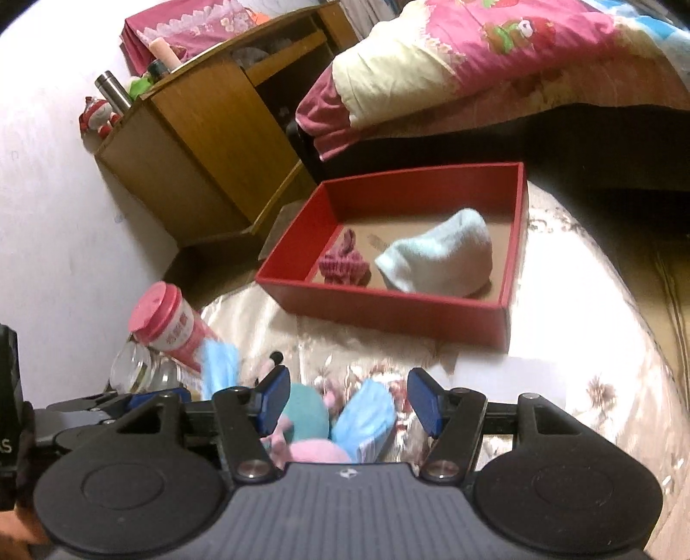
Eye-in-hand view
From the lens, point [334, 51] is about 117.9 centimeters away.
Of the heaped pink quilt at pixel [495, 47] and the steel flask at pixel [112, 90], the one farther from the camera is the steel flask.
The distance from the camera to the wooden cabinet at pixel [202, 142] is 71.3 centimeters.
From the lens, the shiny floral cloth at pixel [581, 344] is about 22.2 centimeters away.
Along the camera's viewing axis, point [398, 409] is 27.2 centimeters out.
